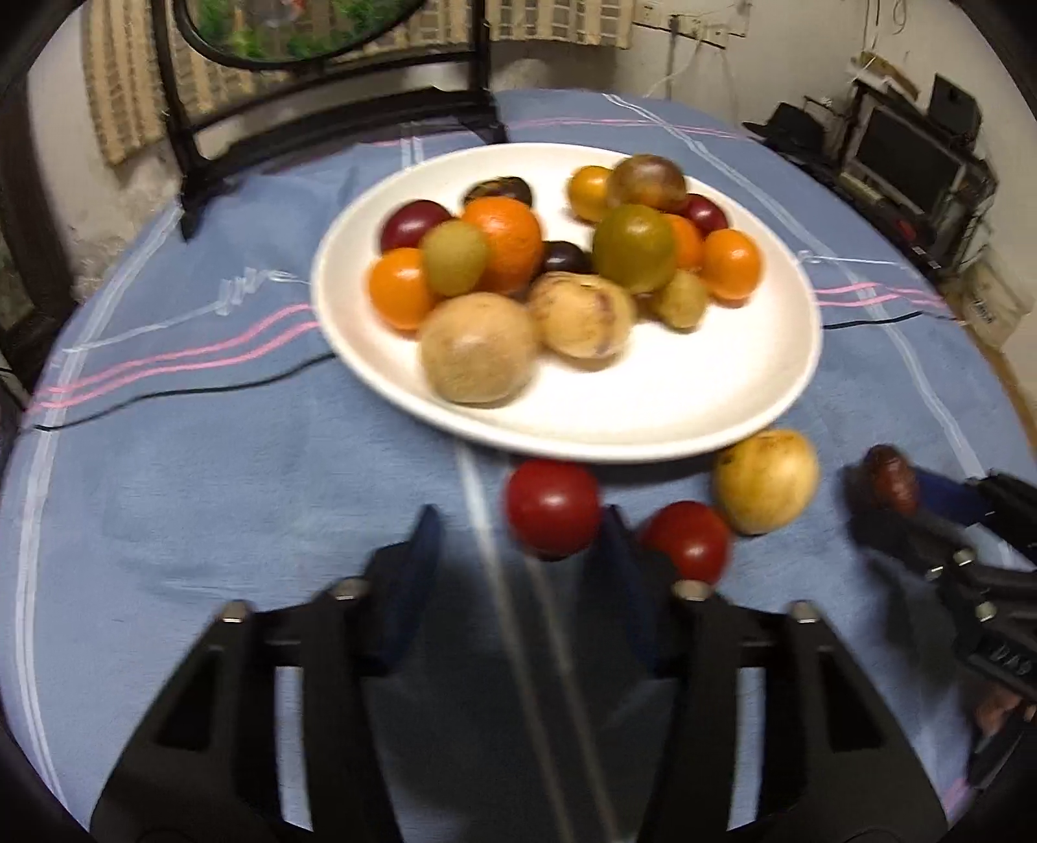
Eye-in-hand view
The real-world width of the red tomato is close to 2.8 cm.
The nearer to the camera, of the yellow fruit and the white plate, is the yellow fruit.
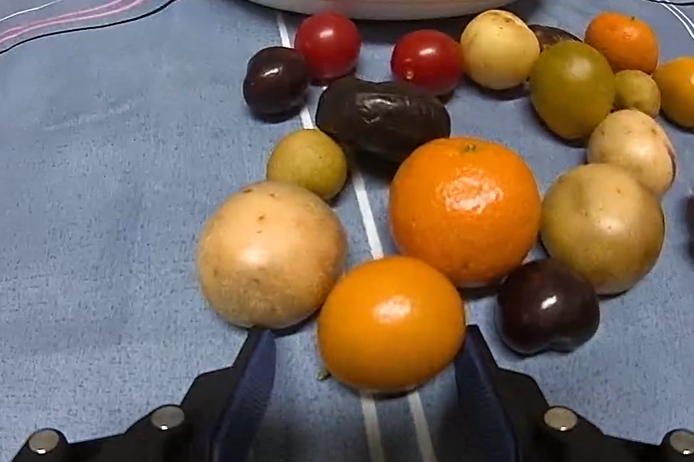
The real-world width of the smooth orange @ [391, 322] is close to 3.7 cm.
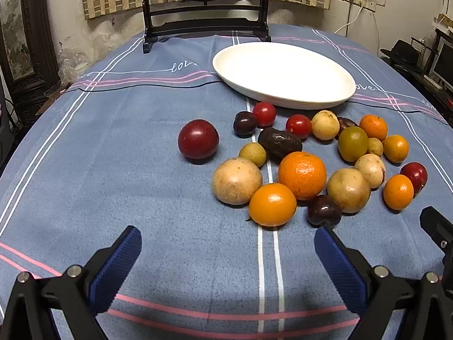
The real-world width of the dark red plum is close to 4.2 cm.
